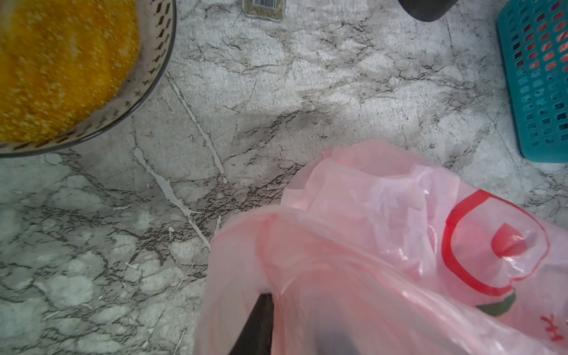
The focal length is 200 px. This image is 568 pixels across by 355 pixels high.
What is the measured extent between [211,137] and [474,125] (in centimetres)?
29.8

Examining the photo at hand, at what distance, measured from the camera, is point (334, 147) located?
202mm

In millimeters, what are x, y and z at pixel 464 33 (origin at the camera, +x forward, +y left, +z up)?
(248, -218, 173)

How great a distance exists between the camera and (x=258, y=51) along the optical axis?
0.196 m

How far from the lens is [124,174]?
0.544 feet

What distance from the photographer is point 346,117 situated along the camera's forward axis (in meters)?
0.208

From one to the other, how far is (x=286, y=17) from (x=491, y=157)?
0.923ft

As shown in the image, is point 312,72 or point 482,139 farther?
point 482,139

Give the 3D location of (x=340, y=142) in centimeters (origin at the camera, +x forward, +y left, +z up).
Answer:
(20.4, -5.2, 3.7)

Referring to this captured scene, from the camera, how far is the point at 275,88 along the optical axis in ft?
0.644

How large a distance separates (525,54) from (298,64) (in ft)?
0.893

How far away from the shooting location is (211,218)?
17.6cm

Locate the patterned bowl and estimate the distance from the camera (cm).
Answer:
[162, 62], 14.7 cm

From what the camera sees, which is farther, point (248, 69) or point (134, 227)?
point (248, 69)

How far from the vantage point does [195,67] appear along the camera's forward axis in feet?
0.602

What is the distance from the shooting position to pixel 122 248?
0.161 meters

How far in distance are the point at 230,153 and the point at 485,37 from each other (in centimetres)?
34.7
